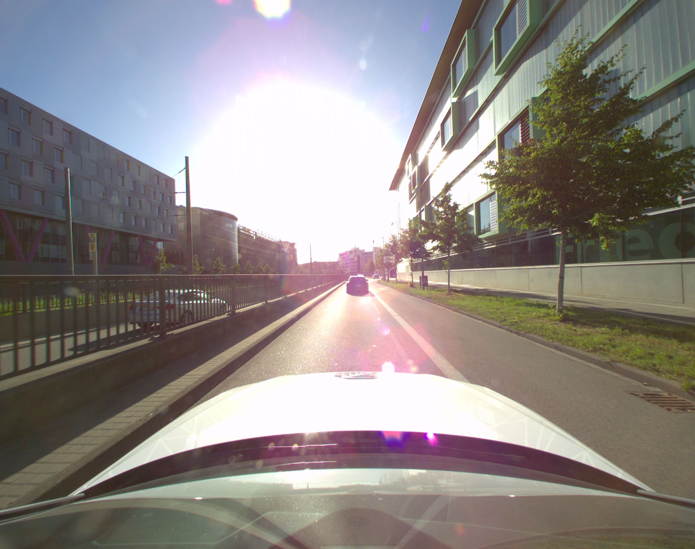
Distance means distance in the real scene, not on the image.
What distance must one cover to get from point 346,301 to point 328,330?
780 centimetres

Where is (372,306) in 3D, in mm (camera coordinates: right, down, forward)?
(933, 1573, 12414)

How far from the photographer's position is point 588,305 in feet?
29.7

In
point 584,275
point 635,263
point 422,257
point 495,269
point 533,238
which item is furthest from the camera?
point 422,257

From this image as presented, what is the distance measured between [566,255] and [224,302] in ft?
30.2

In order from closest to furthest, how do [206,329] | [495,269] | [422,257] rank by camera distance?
[206,329] < [495,269] < [422,257]

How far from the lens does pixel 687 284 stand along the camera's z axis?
27.7 ft

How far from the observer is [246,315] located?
7.07 metres

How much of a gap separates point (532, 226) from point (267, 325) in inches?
336

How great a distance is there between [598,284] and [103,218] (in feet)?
226

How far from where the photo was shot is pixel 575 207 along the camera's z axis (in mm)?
6990

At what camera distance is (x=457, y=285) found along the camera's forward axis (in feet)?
78.8

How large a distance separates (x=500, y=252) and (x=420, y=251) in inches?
324

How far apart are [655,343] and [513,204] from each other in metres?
4.78

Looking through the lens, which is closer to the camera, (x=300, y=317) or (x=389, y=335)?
(x=389, y=335)

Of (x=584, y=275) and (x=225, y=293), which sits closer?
(x=225, y=293)

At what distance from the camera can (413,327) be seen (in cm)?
745

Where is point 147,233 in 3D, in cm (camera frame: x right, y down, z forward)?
(-4629, -874, 5859)

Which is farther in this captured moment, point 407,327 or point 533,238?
point 533,238

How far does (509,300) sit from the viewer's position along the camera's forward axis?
11541mm

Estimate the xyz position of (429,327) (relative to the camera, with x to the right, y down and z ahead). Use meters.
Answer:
(2.20, 1.52, 7.39)

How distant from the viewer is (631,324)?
645 cm

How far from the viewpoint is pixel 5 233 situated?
118 feet
